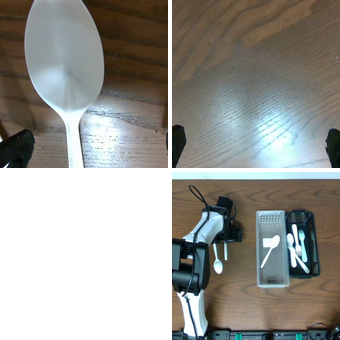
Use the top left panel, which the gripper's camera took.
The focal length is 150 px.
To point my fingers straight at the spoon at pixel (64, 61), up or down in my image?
To be aimed dead at the spoon at pixel (64, 61), I should move in my camera view up.
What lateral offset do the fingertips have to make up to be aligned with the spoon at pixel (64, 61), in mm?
The side offset from the fingertips to the spoon at pixel (64, 61) works out to 16 mm left.
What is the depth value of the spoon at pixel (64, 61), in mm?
The distance between the lens and the spoon at pixel (64, 61) is 77 mm.
